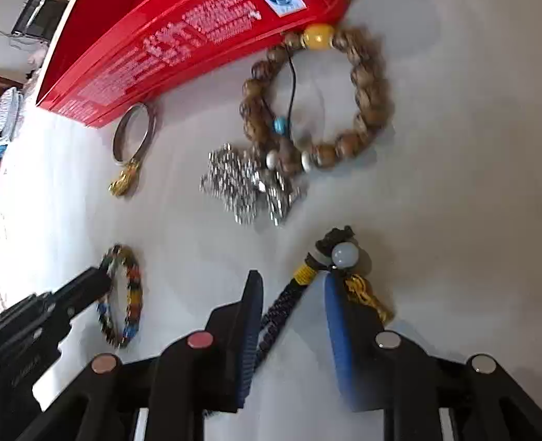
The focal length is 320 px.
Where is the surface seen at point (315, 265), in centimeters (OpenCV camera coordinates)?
(1.7, 1.8, 12.4)

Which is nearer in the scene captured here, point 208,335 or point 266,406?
point 208,335

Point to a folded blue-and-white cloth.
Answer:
[3,122]

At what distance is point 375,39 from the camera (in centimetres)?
12.4

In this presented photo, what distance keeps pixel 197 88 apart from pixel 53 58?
172mm

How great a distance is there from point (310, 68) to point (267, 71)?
0.072 feet

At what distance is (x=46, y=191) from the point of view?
317mm

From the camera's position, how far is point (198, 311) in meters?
0.159

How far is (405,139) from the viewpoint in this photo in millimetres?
114

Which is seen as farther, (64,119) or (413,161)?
(64,119)

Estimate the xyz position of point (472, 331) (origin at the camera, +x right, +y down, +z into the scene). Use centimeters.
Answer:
(7.1, 4.1, 9.2)

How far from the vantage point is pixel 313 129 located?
0.447ft

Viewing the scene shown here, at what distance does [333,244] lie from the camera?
0.120m

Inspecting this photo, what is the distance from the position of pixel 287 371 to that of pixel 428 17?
172mm

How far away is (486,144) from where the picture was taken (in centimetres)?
9.6

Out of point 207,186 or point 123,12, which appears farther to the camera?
point 123,12

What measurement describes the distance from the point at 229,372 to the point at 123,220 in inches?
6.50

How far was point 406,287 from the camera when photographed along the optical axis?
0.108 m
